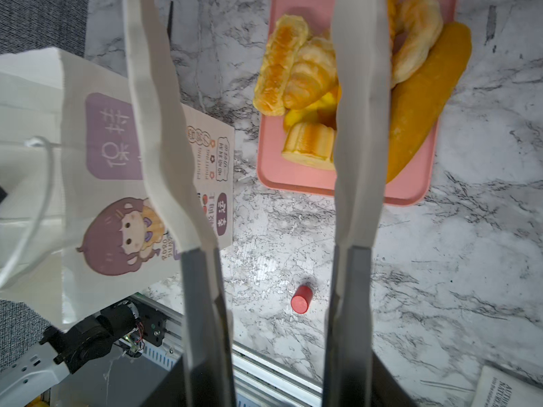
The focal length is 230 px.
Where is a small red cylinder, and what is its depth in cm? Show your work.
Position in the image: (301, 298)
Opposite edges: (295, 311), (308, 287)
Span in pixels = √((308 - 295)² + (311 - 287)²) = 27 px
True span ≈ 4.3 cm
Depth = focal length × true span / span in pixels = 230 × 4.3 / 27 = 36.6 cm
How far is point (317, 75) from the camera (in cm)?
30.1
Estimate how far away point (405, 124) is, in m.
0.29
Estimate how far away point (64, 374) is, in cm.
39.9
